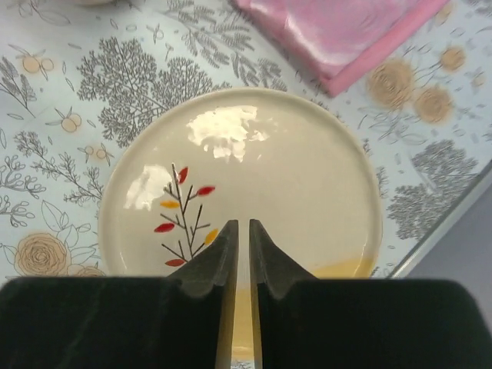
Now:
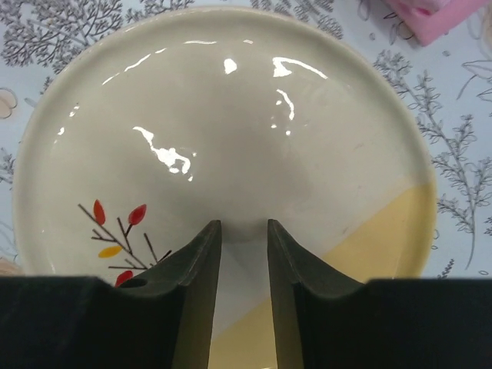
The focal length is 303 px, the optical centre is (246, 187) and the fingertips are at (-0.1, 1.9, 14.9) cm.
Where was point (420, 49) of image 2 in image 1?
[332, 99]
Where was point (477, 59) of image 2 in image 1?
[366, 106]
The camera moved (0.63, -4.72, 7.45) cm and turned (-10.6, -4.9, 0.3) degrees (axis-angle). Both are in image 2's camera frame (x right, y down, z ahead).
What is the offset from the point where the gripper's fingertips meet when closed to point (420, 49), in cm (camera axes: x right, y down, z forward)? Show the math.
In image 1: (332, 99)
Lens distortion: small
With the camera's turn undone = (332, 99) rotated by (10.6, 4.9, -0.3) degrees = (368, 30)
Parallax in x = 368 - 420 = -52 px
Pixels from centre = 368 - 246 = 122 px
Depth = (focal length * move right - pixels from centre * move ahead) / parallax = (303 * 0.63 - 122 * 7.45) / (-52) = (190.89 - 908.9) / (-52) = -718.01 / (-52) = 13.8 cm
Right of the camera = (x - centre x) * depth / focal length = (420 - 246) * 13.8 / 303 = 7.9 cm
Down from the camera = (y - centre y) * depth / focal length = (49 - 187) * 13.8 / 303 = -6.3 cm
Offset = (right, down, depth) - fingertips = (7.9, -6.3, 13.8) - (-0.1, 1.9, 14.9) = (8.0, -8.2, -1.1) cm
Between the fingers? no
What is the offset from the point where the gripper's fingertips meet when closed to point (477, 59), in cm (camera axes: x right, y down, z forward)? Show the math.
In image 1: (366, 106)
Lens distortion: small
With the camera's turn undone = (366, 106) rotated by (10.6, 4.9, -0.3) degrees = (407, 36)
Parallax in x = 407 - 477 = -70 px
Pixels from centre = 407 - 246 = 161 px
Depth = (focal length * move right - pixels from centre * move ahead) / parallax = (303 * 0.63 - 161 * 7.45) / (-70) = (190.89 - 1199.45) / (-70) = -1008.56 / (-70) = 14.4 cm
Right of the camera ≈ 11.2 cm
Down from the camera ≈ -6.2 cm
Offset = (right, down, depth) - fingertips = (11.2, -6.2, 14.4) - (-0.1, 1.9, 14.9) = (11.3, -8.1, -0.5) cm
Between the fingers? no
